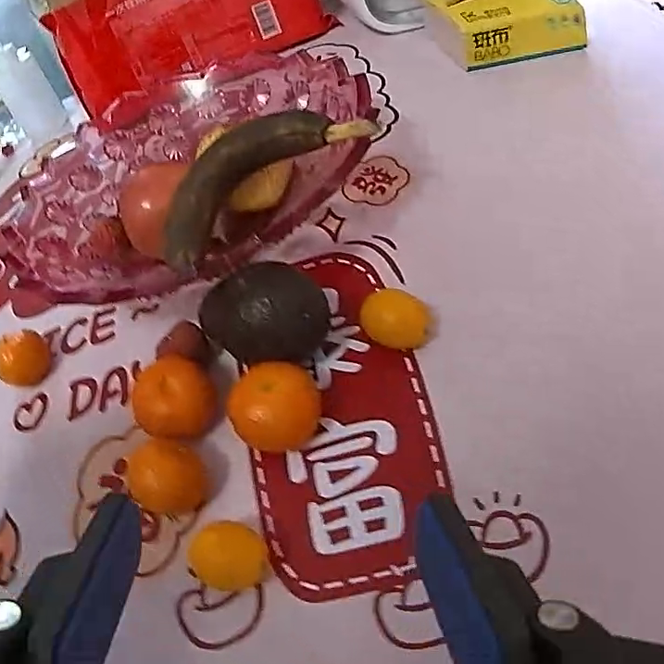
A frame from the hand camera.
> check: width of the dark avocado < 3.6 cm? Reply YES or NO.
NO
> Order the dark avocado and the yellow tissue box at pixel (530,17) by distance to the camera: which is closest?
The dark avocado
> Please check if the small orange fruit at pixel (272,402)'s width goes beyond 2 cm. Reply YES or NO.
YES
